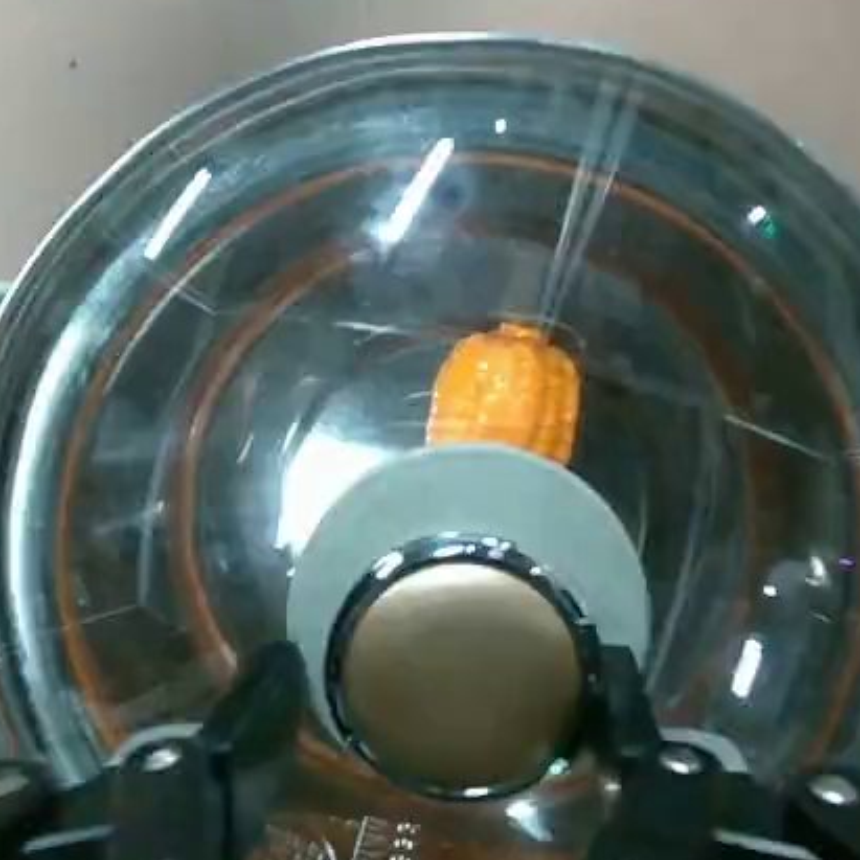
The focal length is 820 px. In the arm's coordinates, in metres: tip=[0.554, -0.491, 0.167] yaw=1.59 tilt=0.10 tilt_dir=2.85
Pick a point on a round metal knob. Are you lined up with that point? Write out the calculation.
Round metal knob: at (461, 662)
Spot straight below the gripper: (448, 680)
Offset right in the picture: about 0.003 m
Offset up in the picture: about 0.011 m
Picture right, in the arm's axes = (cos(yaw), sin(yaw)) = (cos(1.59), sin(1.59)) = (-0.019, 1.000)
Picture up, in the arm's axes = (-sin(yaw), cos(yaw)) = (-1.000, -0.019)
Move = offset right * picture right + offset up * picture up = 0.003 * (-0.019, 1.000) + 0.011 * (-1.000, -0.019) = (-0.011, 0.003) m
New position = tip + move = (0.554, -0.491) + (-0.011, 0.003) = (0.543, -0.488) m
Length of the move = sqrt((-0.011)^2 + 0.003^2) = 0.011 m
Lined up (within 0.02 m)? 0.011 < 0.02, so yes
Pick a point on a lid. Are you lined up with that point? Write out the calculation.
Lid: at (453, 348)
Spot straight below the gripper: (448, 680)
Offset right in the picture: about -0.001 m
Offset up in the picture: about 0.066 m
Picture right, in the arm's axes = (cos(yaw), sin(yaw)) = (cos(1.59), sin(1.59)) = (-0.019, 1.000)
Picture up, in the arm's axes = (-sin(yaw), cos(yaw)) = (-1.000, -0.019)
Move = offset right * picture right + offset up * picture up = -0.001 * (-0.019, 1.000) + 0.066 * (-1.000, -0.019) = (-0.066, -0.002) m
New position = tip + move = (0.554, -0.491) + (-0.066, -0.002) = (0.488, -0.493) m
Length of the move = sqrt((-0.066)^2 + (-0.002)^2) = 0.066 m
Lined up (within 0.02 m)? 0.066 >= 0.02, so no
